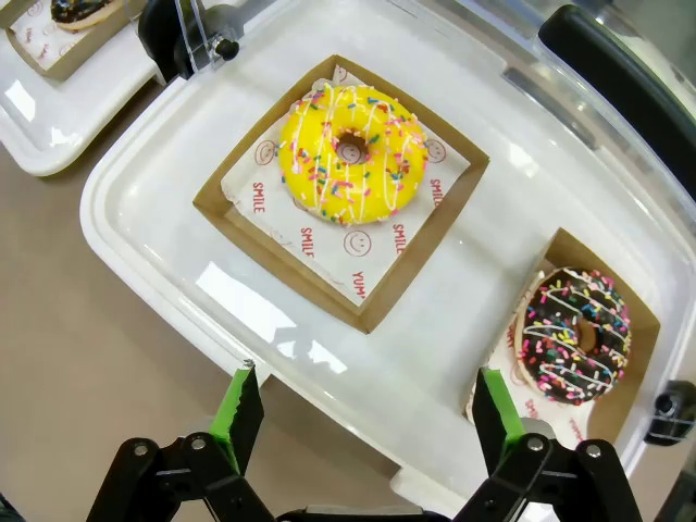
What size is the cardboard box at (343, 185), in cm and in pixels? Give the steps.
Real size ~ 13.5 cm
Edges: (259, 121), (431, 253)
Apparent size = sqrt((431 - 259)**2 + (253 - 121)**2) = 217 px
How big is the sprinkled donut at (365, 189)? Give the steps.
Real size ~ 8.9 cm
Edges: (287, 123), (417, 187)
Apparent size = sqrt((417 - 287)**2 + (187 - 123)**2) = 145 px
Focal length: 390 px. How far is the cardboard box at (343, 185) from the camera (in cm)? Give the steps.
Distance = focal length * real size / apparent size = 390 * 13.5 / 217 = 24.3 cm
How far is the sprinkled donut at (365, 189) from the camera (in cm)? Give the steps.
Distance = focal length * real size / apparent size = 390 * 8.9 / 145 = 23.9 cm
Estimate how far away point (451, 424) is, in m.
0.241
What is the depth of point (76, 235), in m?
0.239
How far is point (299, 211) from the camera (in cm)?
25.1
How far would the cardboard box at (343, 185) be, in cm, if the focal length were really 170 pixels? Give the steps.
Distance = focal length * real size / apparent size = 170 * 13.5 / 217 = 10.6 cm
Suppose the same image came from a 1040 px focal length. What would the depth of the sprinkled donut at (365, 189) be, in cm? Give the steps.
Distance = focal length * real size / apparent size = 1040 * 8.9 / 145 = 63.8 cm
